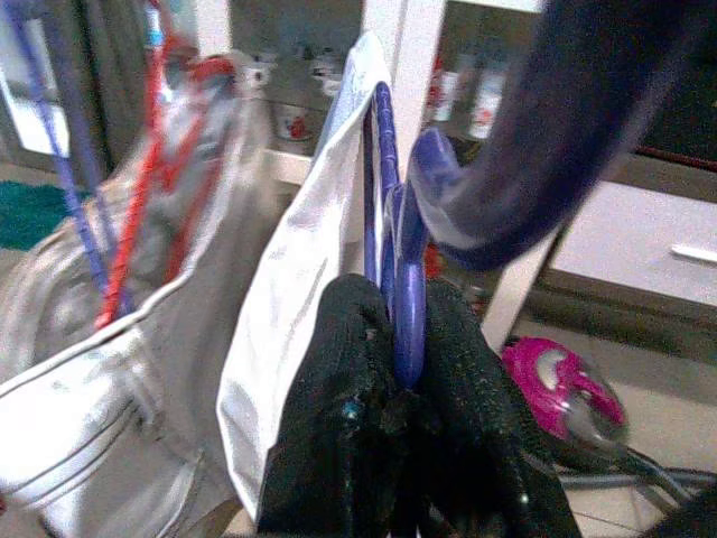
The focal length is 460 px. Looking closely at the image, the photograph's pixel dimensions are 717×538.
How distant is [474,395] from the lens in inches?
2.43

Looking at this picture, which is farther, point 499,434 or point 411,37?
point 411,37

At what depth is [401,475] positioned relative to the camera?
65mm

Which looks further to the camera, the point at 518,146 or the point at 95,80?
the point at 95,80

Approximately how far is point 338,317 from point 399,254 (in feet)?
0.047

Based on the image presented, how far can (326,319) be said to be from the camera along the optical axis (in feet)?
0.236

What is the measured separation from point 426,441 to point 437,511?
1.1 cm

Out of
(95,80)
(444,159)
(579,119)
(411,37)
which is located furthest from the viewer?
(95,80)

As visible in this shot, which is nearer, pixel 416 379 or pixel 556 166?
pixel 556 166

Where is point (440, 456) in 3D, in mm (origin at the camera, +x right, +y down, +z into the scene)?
(11, 26, 62)

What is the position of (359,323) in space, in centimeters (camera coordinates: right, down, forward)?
(0.0, 0.9, 6.9)

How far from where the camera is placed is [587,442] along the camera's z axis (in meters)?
0.878

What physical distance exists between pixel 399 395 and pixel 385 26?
0.729 m

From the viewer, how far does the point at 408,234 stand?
7.2cm

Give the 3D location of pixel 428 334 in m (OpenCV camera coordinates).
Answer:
(0.011, 0.011, 0.073)

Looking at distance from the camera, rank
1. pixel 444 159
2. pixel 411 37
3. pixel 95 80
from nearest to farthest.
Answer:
1. pixel 444 159
2. pixel 411 37
3. pixel 95 80

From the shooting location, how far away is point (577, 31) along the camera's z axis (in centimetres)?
4.4

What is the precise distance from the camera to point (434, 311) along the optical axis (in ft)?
0.249

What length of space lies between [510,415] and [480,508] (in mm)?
12

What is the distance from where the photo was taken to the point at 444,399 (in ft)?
0.207

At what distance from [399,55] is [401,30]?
3.5 centimetres

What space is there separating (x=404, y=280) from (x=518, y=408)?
25mm

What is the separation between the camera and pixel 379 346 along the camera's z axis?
0.067 m
